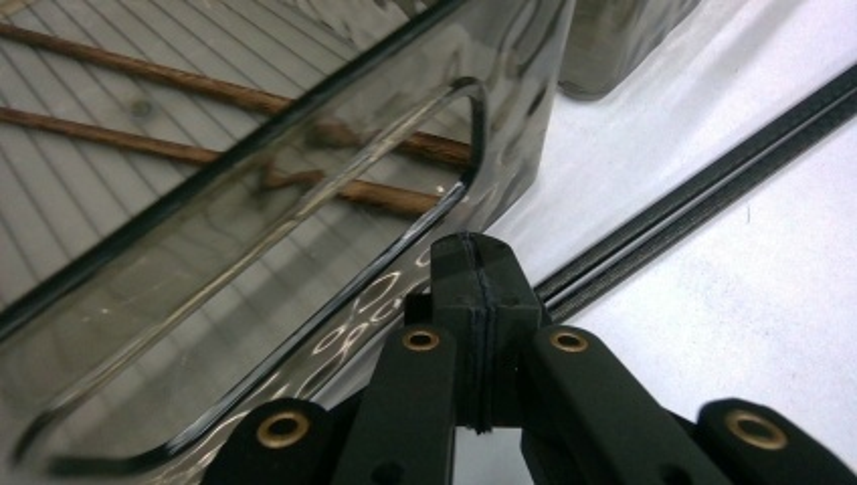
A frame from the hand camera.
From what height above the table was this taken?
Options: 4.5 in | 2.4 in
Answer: 4.5 in
